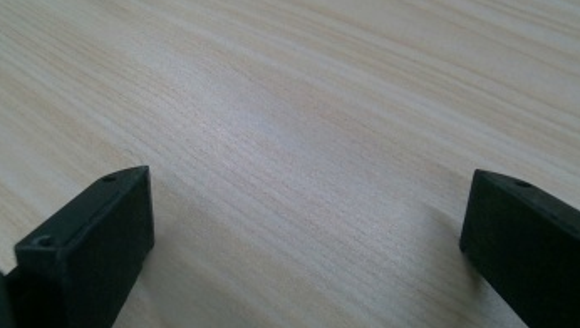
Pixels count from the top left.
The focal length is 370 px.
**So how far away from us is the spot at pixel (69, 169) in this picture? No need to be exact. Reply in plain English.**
It's about 108 millimetres away.

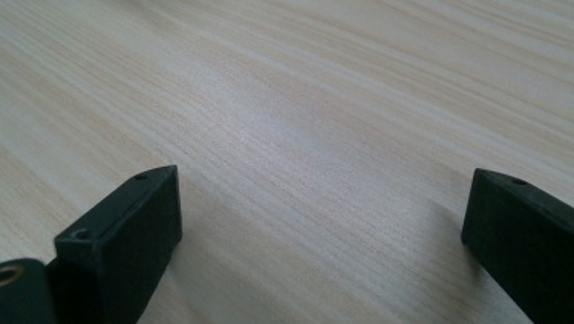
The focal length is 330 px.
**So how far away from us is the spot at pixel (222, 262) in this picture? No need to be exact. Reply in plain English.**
It's about 97 millimetres away.

